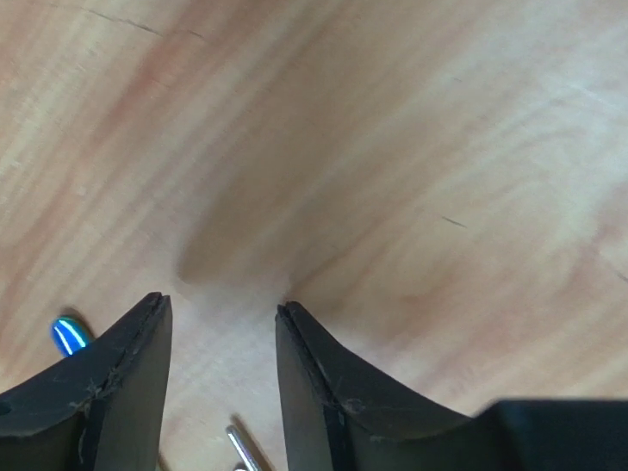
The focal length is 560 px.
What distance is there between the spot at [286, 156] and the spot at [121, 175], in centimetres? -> 4.6 cm.
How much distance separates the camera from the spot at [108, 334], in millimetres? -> 109 mm.
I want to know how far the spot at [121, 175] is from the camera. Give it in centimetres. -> 14.6 cm.
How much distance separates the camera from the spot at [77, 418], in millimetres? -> 68 mm.
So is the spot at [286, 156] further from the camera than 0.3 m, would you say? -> No.
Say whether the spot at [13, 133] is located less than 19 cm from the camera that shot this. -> Yes.
